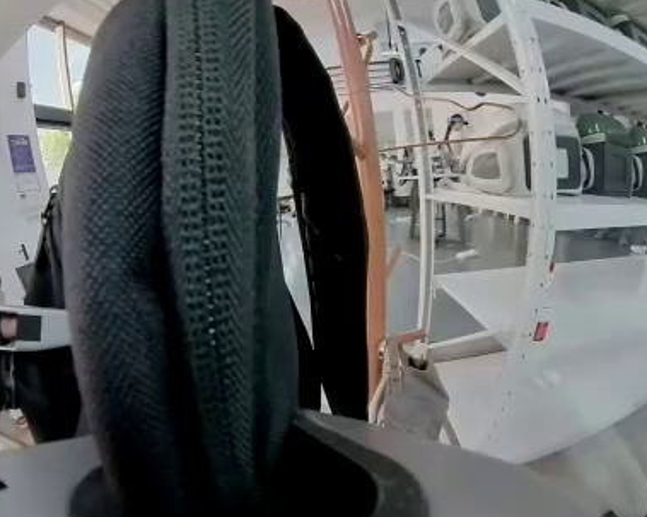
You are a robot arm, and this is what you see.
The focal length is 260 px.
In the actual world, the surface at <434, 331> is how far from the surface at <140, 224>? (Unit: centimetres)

about 129.4 centimetres

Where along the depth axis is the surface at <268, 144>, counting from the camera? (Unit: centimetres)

about 6.5 centimetres

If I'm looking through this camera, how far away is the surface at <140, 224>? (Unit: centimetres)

about 4.8 centimetres

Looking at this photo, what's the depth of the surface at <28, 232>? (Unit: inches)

about 63.0 inches

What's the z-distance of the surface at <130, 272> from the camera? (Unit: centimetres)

about 4.6 centimetres

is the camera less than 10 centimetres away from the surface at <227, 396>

yes

